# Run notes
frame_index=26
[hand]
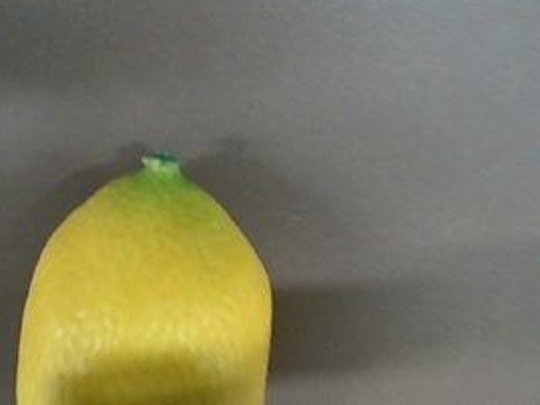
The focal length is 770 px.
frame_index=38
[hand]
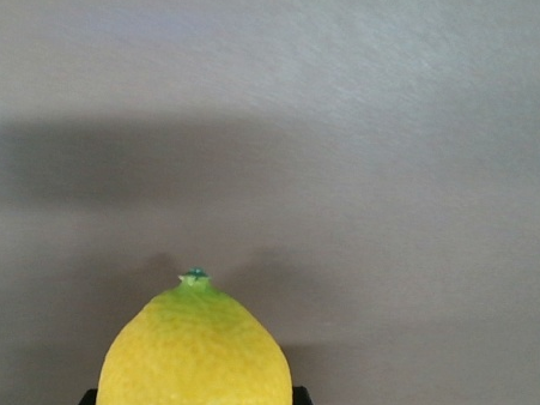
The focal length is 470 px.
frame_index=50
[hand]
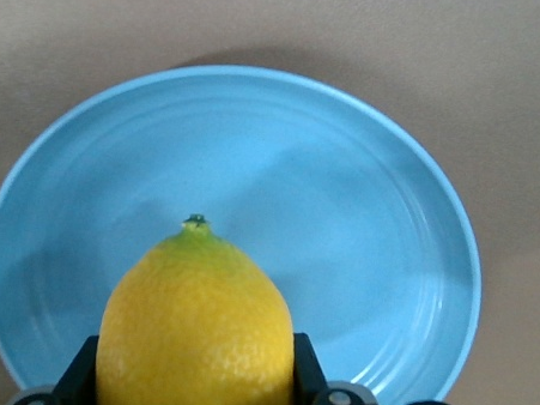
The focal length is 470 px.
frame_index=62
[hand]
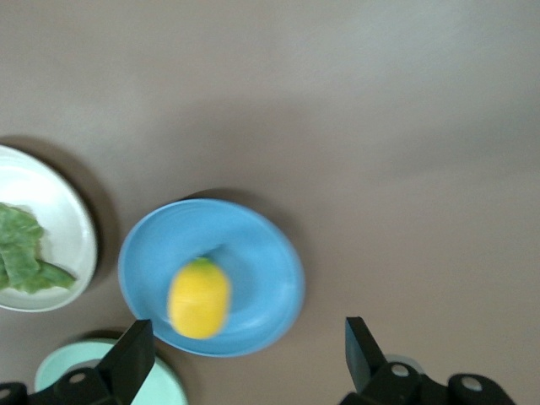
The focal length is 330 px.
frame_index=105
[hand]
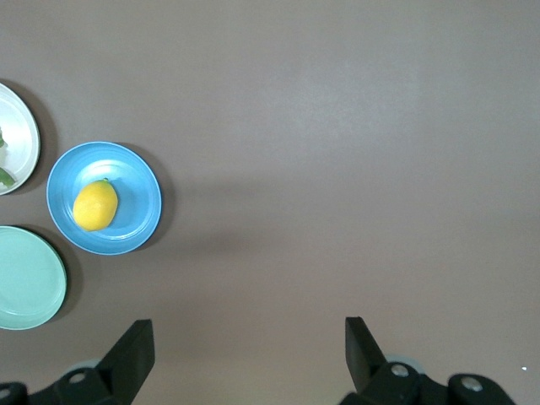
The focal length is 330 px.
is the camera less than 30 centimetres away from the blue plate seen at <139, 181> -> no
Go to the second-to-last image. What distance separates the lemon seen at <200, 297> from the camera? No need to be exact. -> 31 centimetres
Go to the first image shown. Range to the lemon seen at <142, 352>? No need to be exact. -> 16 centimetres
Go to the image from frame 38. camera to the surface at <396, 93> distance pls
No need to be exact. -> 16 centimetres
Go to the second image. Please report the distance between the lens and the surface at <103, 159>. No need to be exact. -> 15 centimetres
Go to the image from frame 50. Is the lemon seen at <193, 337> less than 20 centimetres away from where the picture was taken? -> yes
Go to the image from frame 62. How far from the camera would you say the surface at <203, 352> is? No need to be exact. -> 39 centimetres
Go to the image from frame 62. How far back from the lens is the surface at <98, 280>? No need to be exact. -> 40 centimetres
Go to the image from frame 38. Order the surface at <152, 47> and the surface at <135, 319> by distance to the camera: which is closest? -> the surface at <135, 319>
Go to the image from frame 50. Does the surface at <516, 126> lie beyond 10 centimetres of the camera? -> yes
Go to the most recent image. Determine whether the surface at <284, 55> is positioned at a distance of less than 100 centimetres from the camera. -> yes
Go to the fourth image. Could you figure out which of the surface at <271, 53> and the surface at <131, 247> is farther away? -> the surface at <131, 247>
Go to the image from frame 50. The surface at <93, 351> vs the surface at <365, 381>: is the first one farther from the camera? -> no
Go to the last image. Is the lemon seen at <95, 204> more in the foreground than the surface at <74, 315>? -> yes
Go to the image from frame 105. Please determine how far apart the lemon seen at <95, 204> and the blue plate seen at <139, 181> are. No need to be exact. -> 8 centimetres
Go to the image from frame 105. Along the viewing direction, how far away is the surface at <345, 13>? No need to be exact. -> 52 centimetres
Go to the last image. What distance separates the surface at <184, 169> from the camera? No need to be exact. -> 57 centimetres
